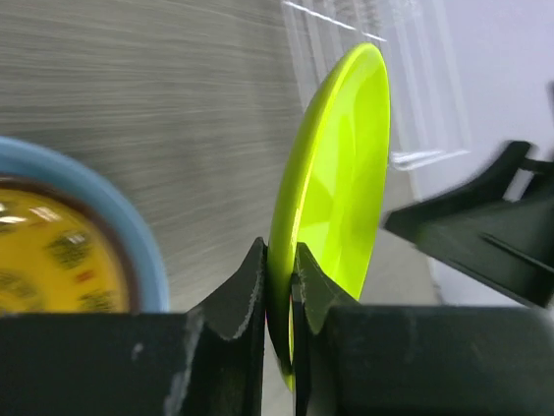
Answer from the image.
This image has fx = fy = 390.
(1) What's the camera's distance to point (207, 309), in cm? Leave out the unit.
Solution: 8.3
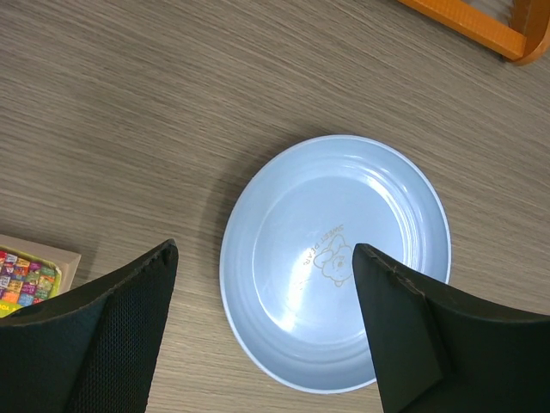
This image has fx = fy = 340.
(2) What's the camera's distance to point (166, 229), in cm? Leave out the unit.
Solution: 24.3
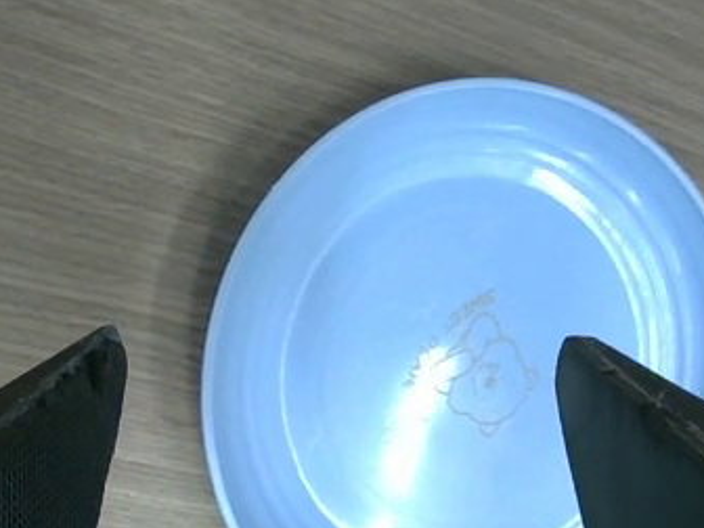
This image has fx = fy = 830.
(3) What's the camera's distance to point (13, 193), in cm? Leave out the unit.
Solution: 24.4
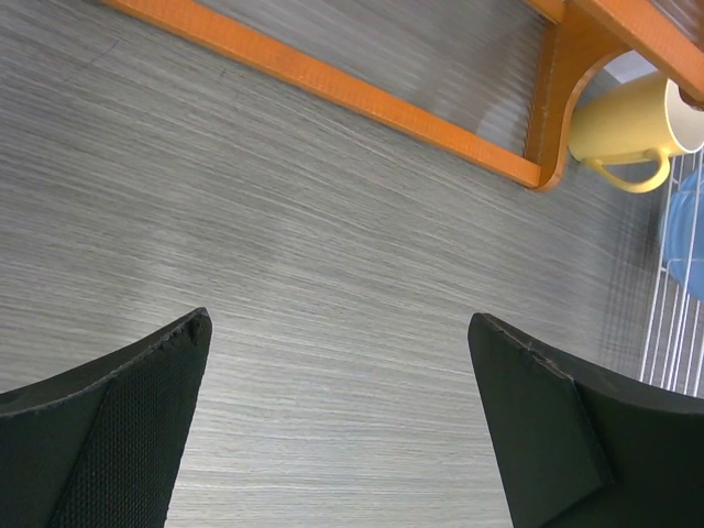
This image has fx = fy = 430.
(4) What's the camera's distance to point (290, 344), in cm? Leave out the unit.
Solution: 31.0
